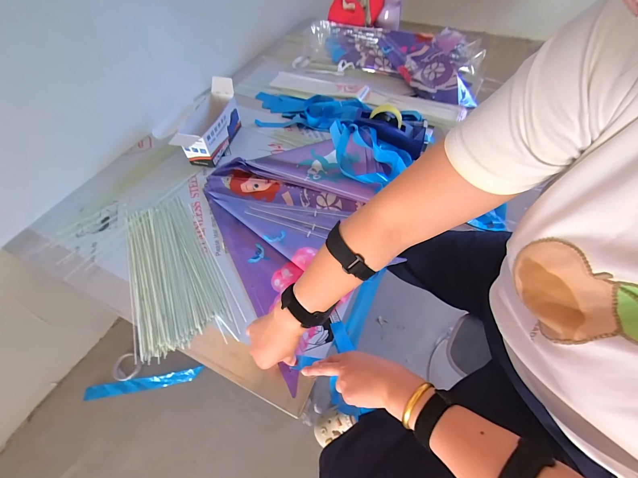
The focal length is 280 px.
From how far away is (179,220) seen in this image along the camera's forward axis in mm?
683

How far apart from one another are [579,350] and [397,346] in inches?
31.32

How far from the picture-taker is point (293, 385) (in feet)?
1.562

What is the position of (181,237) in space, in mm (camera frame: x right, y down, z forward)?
(-325, -2, 652)

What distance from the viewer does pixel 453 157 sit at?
25.3 centimetres

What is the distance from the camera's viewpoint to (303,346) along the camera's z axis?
0.511m

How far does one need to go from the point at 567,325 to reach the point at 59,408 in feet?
4.297

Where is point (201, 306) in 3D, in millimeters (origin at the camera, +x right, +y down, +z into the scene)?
(-237, 136, 554)

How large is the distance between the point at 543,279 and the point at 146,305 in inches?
25.19

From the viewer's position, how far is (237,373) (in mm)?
494

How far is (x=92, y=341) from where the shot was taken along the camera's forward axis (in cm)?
96.4

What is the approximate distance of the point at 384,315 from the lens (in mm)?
995

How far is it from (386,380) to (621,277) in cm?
28.5

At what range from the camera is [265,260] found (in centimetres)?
61.6

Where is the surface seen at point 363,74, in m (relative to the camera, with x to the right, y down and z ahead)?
(0.177, -0.663, 1.107)

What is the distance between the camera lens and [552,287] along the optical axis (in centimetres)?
23.2

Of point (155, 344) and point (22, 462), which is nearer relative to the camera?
point (155, 344)

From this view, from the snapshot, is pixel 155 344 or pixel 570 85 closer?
pixel 570 85

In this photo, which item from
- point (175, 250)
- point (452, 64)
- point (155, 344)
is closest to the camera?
point (155, 344)

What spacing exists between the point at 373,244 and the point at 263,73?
1.065 meters

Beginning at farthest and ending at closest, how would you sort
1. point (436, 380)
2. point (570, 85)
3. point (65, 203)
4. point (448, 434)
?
point (436, 380), point (65, 203), point (448, 434), point (570, 85)

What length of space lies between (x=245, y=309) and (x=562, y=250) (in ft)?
1.628

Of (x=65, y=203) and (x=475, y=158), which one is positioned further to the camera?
(x=65, y=203)
